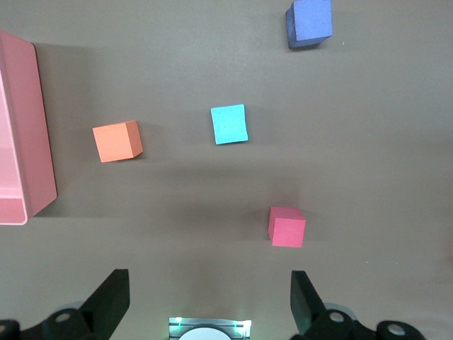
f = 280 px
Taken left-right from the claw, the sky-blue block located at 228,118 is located 1.0 centimetres to the right.
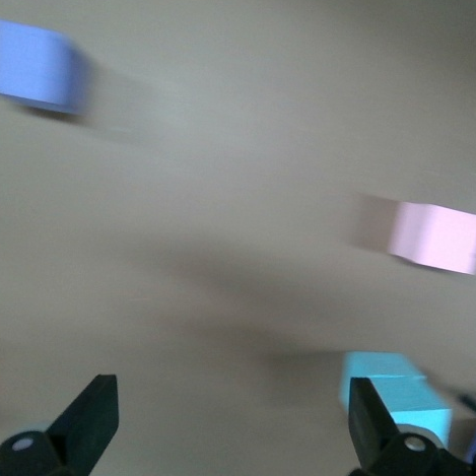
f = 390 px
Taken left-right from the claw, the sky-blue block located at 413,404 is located 15.4 centimetres to the right.
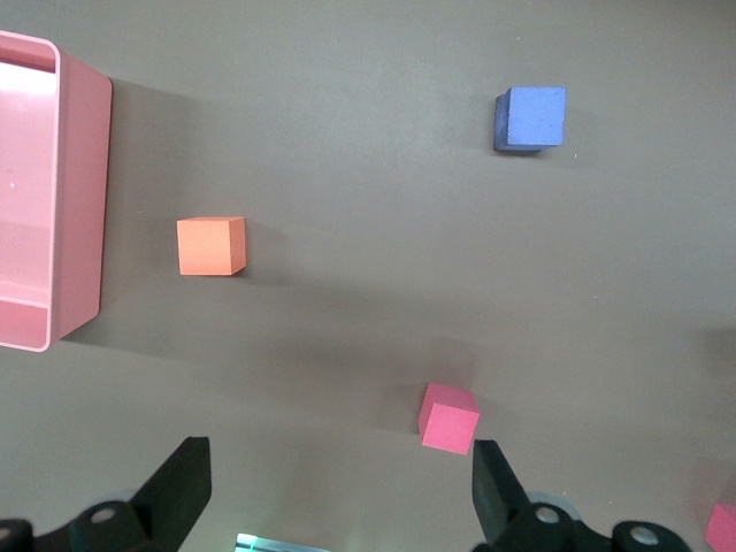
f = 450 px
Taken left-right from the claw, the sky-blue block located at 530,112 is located 17.7 centimetres to the right.
